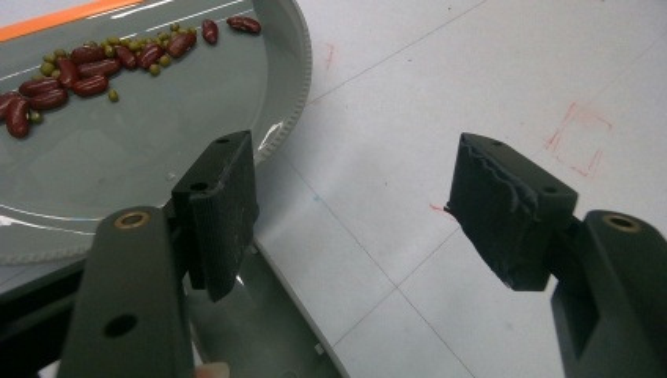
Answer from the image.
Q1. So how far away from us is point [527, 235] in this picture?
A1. 75 millimetres from the camera.

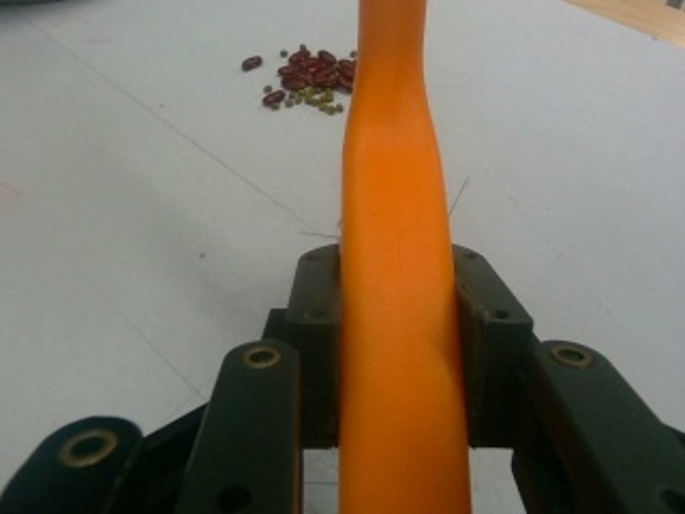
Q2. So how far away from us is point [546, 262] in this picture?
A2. 230 millimetres from the camera.

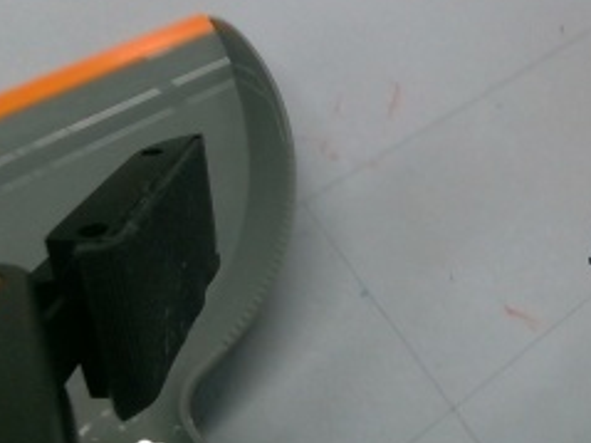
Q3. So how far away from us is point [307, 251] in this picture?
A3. 200 millimetres from the camera.

